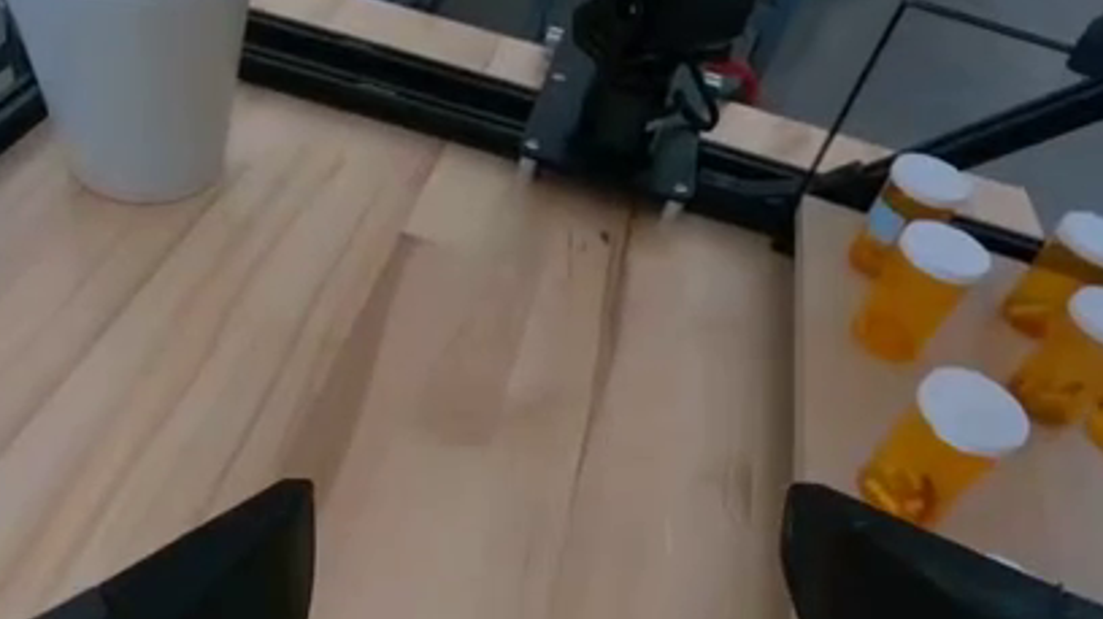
Can you estimate how wide the round white cap at (971, 409) actually is? Give it in inches. Just the number.
1.8
Distance of the round white cap at (971, 409) from the lens? Give it in inches. Just the number.
14.6
